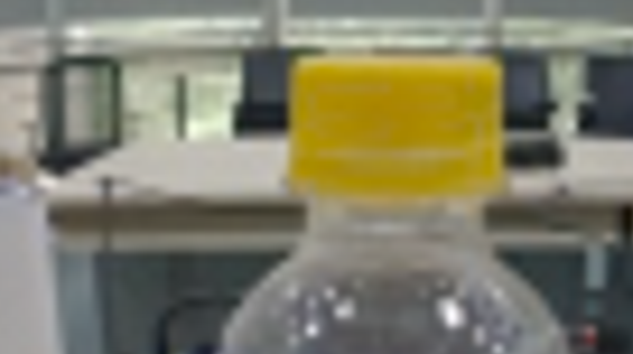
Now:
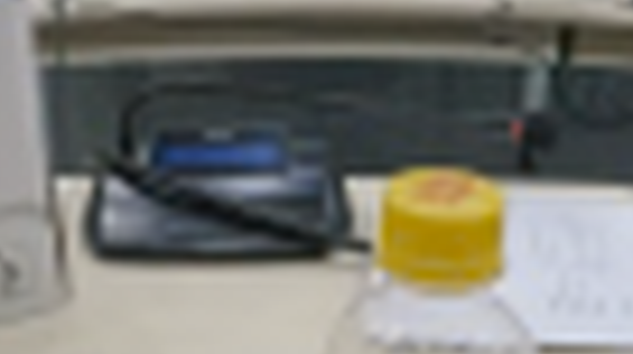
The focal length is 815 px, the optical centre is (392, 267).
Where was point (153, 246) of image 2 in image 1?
out of view
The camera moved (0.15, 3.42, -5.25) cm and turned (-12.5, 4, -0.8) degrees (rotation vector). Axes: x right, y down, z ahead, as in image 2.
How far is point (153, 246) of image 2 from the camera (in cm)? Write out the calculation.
In image 1: out of view, so can't triangulate
Estimated depth ≈ 59.1 cm
